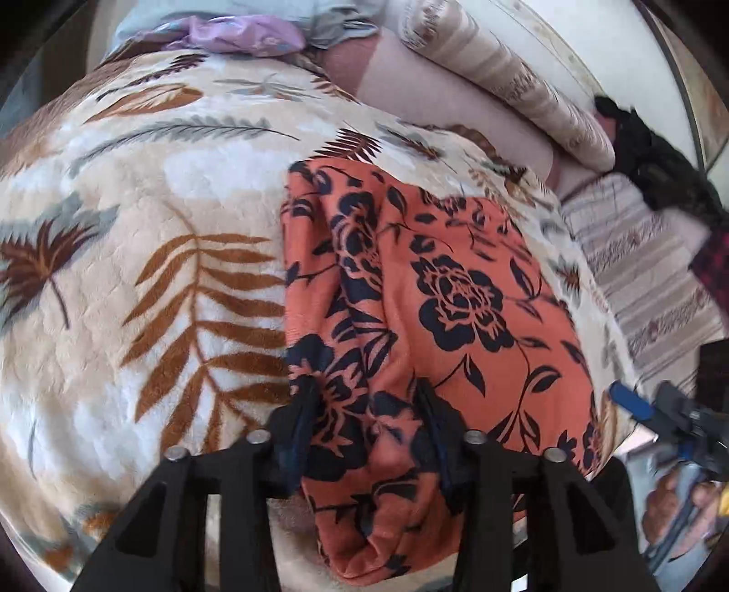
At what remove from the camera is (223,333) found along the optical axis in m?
0.12

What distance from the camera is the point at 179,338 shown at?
111 millimetres

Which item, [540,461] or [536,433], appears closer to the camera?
[540,461]

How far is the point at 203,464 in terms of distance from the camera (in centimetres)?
6.3

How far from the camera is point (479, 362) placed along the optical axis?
135 millimetres

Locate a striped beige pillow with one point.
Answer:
[501,77]

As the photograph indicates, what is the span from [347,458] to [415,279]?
9.5cm

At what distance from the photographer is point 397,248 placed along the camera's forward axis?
0.513 ft

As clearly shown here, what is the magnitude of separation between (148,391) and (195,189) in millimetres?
147

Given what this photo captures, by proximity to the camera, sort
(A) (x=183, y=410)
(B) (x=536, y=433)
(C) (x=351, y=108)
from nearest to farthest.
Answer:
1. (A) (x=183, y=410)
2. (B) (x=536, y=433)
3. (C) (x=351, y=108)

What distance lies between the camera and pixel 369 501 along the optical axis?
0.283 ft

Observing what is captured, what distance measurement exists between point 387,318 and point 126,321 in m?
0.13

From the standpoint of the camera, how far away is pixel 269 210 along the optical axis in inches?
7.38

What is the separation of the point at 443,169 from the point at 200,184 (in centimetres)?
36.7

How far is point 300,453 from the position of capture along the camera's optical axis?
0.245 feet

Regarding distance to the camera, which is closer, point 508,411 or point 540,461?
point 540,461

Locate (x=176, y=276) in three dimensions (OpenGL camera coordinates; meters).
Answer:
(-0.100, 0.020, -0.124)

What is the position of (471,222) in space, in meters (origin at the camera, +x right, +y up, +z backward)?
(0.094, 0.079, -0.222)
